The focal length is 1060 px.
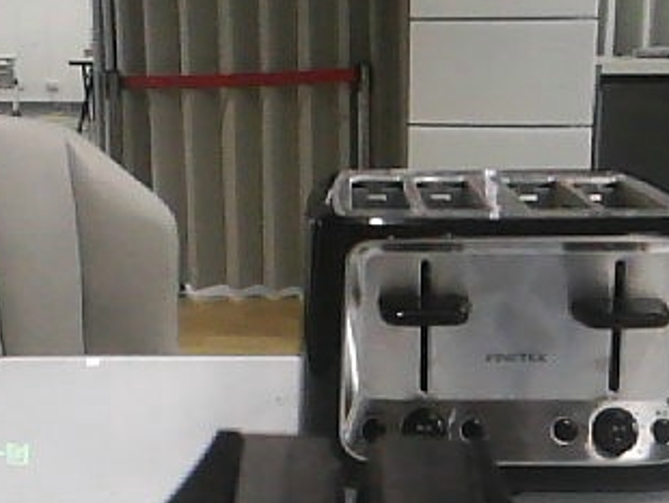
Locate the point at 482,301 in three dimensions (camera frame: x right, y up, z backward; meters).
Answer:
(0.087, -0.029, -0.622)

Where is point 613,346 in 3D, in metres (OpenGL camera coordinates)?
(0.166, -0.056, -0.625)

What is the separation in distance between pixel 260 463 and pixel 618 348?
21.61 inches

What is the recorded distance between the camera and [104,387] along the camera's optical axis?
33.71 inches

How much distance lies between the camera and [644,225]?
0.619 meters

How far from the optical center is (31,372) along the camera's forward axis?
2.936ft

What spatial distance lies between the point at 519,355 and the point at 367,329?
0.092 m

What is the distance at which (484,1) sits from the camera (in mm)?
3225

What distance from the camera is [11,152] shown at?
1.545m

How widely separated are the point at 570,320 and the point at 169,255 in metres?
1.062

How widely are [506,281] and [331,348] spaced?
4.37 inches

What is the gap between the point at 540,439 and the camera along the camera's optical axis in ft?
2.063

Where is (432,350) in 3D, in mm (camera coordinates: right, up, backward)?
(59, -59, -629)

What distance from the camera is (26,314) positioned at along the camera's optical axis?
1547 millimetres

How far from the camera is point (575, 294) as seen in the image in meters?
0.619

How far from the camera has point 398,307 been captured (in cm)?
61.8

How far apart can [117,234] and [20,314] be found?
0.180 m

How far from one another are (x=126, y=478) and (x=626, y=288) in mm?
336
